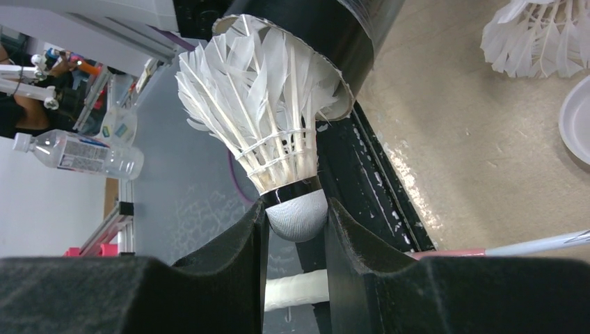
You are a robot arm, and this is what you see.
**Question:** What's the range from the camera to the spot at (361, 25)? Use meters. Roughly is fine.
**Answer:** 0.12 meters.

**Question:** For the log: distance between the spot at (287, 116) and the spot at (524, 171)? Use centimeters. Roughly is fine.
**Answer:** 17 centimeters.

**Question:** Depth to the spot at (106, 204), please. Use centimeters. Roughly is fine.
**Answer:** 248 centimeters.

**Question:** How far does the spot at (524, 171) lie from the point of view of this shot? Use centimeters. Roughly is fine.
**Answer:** 20 centimeters.

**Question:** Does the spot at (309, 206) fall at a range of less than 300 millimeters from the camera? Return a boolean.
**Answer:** True

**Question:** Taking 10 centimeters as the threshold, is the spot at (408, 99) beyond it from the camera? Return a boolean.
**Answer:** True

